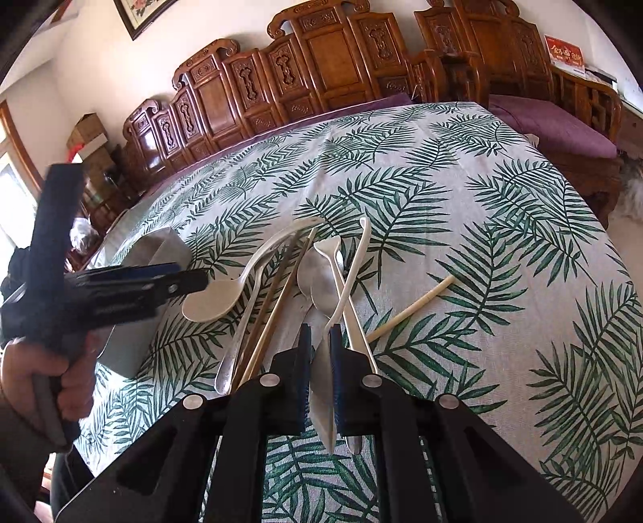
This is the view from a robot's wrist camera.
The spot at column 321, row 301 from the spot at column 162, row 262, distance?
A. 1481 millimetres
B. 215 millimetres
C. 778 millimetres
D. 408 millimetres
B
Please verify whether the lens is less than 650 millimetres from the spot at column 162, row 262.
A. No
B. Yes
B
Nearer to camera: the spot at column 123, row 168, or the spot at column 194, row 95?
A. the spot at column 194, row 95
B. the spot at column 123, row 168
A
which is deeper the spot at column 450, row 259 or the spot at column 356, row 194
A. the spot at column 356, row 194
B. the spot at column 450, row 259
A
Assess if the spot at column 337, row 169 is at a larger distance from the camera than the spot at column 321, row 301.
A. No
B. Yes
B
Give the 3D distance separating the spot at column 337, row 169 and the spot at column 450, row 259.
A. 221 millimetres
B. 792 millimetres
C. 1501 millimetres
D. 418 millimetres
A
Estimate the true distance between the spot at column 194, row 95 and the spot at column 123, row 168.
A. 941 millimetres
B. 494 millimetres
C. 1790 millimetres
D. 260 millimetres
A
